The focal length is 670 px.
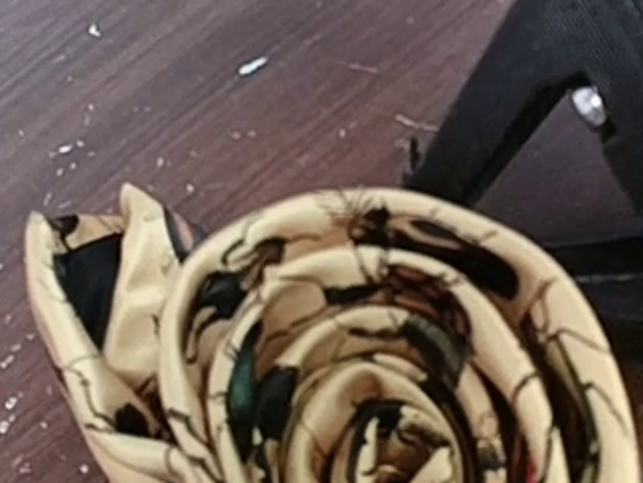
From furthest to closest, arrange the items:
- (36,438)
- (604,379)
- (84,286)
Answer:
(36,438) > (84,286) > (604,379)

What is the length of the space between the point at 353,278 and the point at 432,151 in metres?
0.03

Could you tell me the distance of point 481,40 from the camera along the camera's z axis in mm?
185

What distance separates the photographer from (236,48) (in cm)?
19.9

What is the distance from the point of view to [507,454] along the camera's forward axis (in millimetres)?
74

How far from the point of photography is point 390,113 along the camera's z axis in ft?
0.57

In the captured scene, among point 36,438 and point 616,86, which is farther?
point 36,438

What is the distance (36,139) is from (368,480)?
0.515 feet

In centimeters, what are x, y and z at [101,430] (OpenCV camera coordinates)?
(-3.0, 2.6, 8.7)

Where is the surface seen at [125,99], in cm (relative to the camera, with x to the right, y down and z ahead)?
(-6.0, -4.2, 19.5)

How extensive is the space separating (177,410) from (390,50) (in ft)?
0.46

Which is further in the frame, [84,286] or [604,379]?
[84,286]

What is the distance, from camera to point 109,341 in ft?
0.31

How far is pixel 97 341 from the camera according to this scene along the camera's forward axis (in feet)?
0.32

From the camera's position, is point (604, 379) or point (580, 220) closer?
point (604, 379)

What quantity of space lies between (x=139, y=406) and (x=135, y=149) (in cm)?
10.8

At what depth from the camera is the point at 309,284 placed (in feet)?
0.28

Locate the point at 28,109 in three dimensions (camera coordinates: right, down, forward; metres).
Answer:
(-0.097, -0.041, 0.201)

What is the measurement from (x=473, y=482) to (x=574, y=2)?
59 millimetres

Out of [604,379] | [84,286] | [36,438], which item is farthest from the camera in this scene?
[36,438]

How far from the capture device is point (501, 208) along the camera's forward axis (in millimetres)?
153

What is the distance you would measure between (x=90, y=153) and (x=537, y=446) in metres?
0.15

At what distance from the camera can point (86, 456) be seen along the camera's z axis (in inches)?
5.35
